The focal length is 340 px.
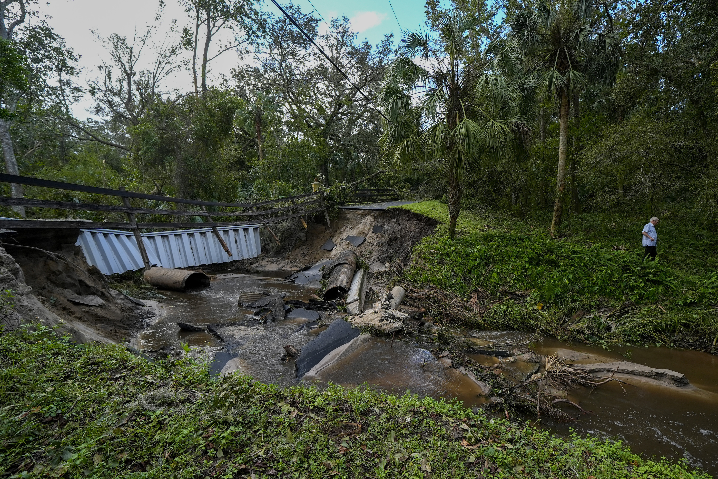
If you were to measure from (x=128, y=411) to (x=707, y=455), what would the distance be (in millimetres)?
5714

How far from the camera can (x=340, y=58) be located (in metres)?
23.4

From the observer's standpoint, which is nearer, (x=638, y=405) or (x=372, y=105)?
(x=638, y=405)

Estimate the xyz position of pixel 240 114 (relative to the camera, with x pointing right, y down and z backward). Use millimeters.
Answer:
(-7263, -7601, -20911)

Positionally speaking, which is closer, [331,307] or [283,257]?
[331,307]

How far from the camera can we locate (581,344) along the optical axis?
6940mm

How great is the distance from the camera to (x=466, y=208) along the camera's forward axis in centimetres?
1849

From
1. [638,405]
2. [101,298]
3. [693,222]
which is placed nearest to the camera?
[638,405]

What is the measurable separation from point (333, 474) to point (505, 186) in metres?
17.1

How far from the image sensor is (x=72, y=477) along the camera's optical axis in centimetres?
189

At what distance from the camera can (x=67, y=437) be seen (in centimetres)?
215

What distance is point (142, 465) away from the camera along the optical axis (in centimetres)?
214

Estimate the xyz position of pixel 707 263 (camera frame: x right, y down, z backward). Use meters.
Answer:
(9.02, 0.64, -9.36)

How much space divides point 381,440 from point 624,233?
516 inches

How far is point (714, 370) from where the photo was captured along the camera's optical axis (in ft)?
19.4

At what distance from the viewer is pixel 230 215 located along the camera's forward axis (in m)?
12.6

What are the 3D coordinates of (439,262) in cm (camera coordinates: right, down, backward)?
(225, 68, -983)

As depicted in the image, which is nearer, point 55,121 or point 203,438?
point 203,438

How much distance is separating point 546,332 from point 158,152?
1885 centimetres

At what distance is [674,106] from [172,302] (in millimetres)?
18251

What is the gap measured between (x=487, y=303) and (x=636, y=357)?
9.18 feet

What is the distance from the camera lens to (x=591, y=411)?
4523 millimetres

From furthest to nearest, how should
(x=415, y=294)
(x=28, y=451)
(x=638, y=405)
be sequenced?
1. (x=415, y=294)
2. (x=638, y=405)
3. (x=28, y=451)
